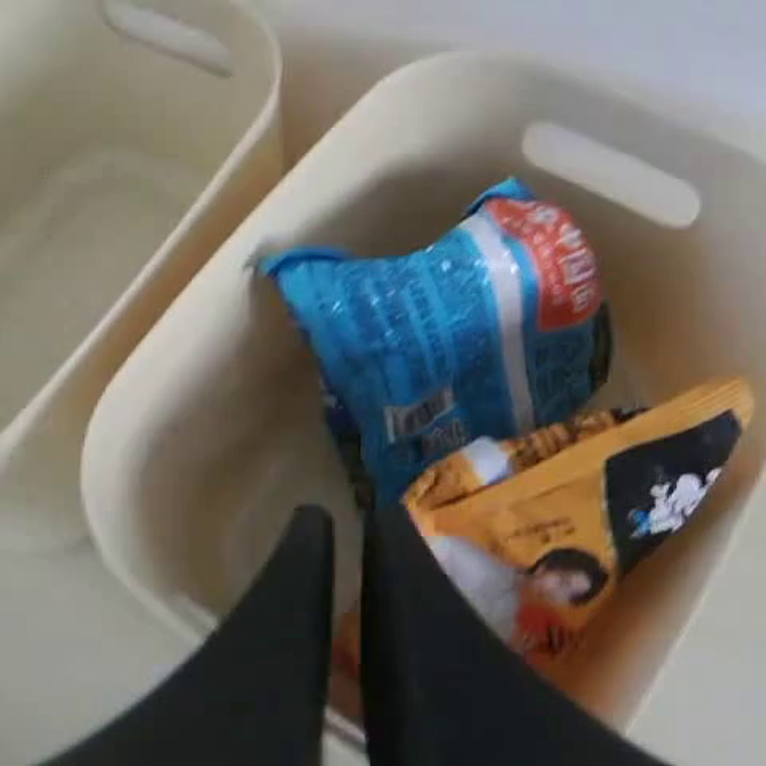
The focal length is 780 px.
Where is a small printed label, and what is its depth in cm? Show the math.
Location: (543, 227)
Edge pixels: (526, 202), (580, 321)
Span in pixels = √((580 − 526)² + (321 − 202)²) = 131 px
Real span ≈ 5.0 cm
Distance from the camera = focal length × real span / span in pixels = 780 × 5.0 / 131 = 29.8 cm
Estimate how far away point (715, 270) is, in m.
0.307
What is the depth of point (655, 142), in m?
0.291
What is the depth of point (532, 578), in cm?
22.4
